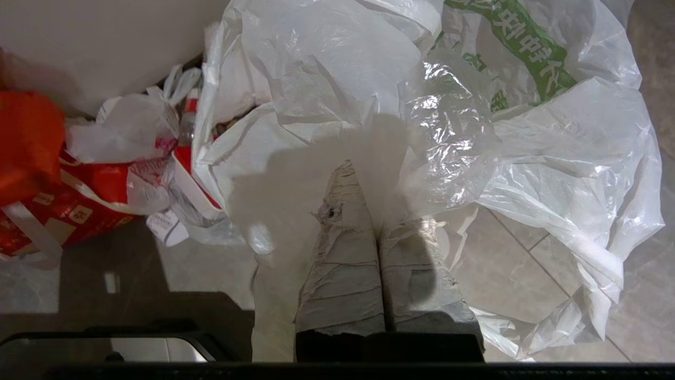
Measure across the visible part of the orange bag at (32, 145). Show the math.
Actual span ≈ 17.0 cm
Endpoints: (32, 92), (32, 196)
Span in the image = 196 − 92 = 104 px
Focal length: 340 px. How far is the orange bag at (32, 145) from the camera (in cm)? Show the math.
Depth = focal length × actual span / span in the image = 340 × 17.0 / 104 = 55.6 cm
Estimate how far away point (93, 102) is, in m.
0.721
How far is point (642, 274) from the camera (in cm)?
64.3
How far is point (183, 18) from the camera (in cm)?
70.7
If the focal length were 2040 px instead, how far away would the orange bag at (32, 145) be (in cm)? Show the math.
Depth = focal length × actual span / span in the image = 2040 × 17.0 / 104 = 333.5 cm
